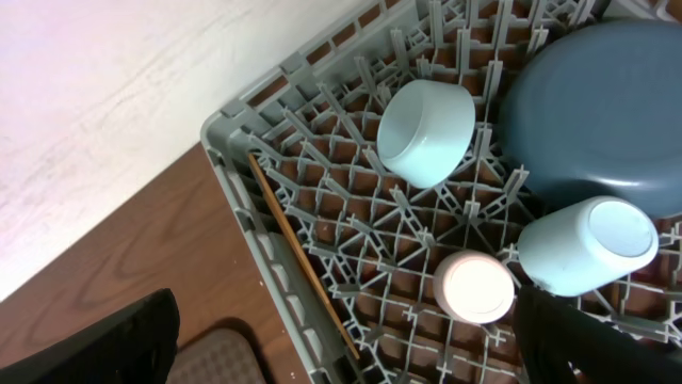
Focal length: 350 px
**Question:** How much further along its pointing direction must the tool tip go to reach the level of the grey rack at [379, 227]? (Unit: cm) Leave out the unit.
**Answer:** 29.6

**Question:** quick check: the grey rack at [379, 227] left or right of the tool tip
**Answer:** right

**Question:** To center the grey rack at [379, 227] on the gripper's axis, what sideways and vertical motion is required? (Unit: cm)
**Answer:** 5.0 to the right and 14.7 down

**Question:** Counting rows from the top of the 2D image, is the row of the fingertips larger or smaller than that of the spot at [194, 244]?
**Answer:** larger

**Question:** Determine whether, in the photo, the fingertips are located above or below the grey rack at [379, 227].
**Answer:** below

